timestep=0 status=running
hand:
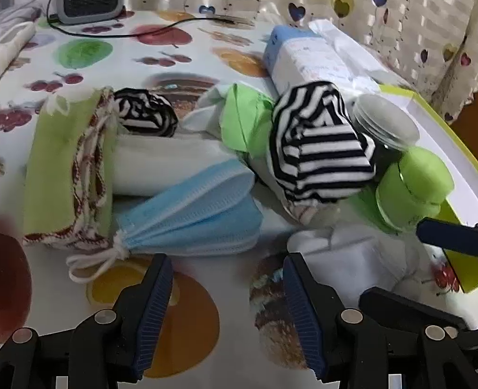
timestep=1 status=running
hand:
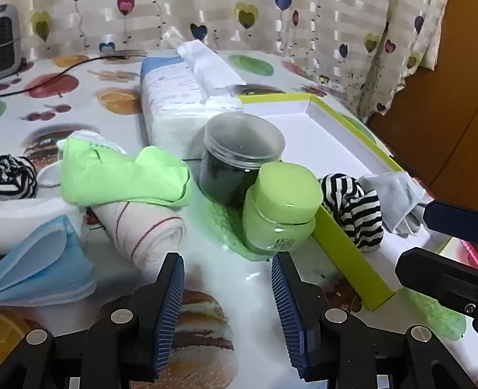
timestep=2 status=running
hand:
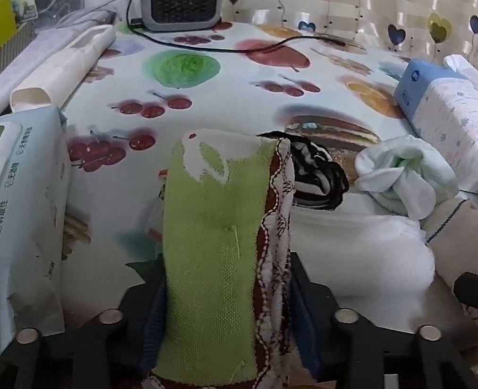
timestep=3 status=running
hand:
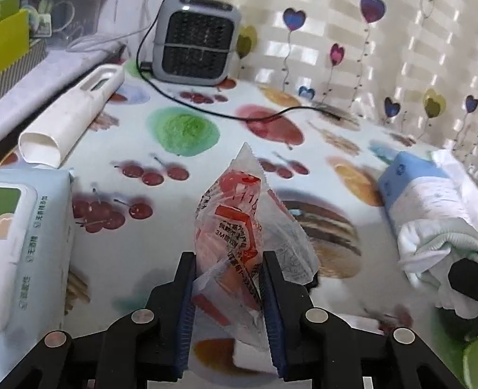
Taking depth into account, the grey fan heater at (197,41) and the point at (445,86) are 23.9 in apart.
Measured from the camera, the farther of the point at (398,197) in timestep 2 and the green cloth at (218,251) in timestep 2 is the point at (398,197) in timestep 2.
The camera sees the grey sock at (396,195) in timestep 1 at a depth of 10.3 in.
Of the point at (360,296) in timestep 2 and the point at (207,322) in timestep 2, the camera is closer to the point at (207,322) in timestep 2.
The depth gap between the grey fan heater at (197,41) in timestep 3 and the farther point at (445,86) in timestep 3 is 7.4 in.
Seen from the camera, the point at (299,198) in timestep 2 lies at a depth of 6.4 in.
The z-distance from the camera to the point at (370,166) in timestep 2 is 7.2 in.
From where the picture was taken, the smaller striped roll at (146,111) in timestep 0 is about 8.7 in away.
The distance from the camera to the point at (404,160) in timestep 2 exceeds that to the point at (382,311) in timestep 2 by 0.9 in.
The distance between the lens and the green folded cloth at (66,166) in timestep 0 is 5.5 in.
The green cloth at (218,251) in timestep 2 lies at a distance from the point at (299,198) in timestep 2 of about 3.0 in.
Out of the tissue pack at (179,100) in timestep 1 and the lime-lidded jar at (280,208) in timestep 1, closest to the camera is the lime-lidded jar.
